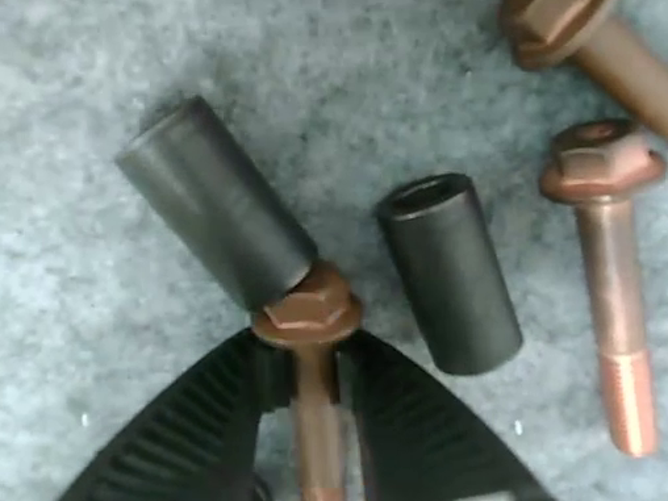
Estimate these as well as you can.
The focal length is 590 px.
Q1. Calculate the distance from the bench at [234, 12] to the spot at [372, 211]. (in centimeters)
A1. 4.3 cm

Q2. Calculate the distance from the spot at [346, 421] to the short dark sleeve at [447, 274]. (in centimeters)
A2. 3.5 cm

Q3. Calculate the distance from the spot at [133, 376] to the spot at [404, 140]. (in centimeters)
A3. 7.2 cm

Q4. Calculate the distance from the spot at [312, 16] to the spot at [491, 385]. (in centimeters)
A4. 8.4 cm

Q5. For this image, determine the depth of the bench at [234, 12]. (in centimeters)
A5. 10.1 cm

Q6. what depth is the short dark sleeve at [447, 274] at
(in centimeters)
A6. 10.3 cm

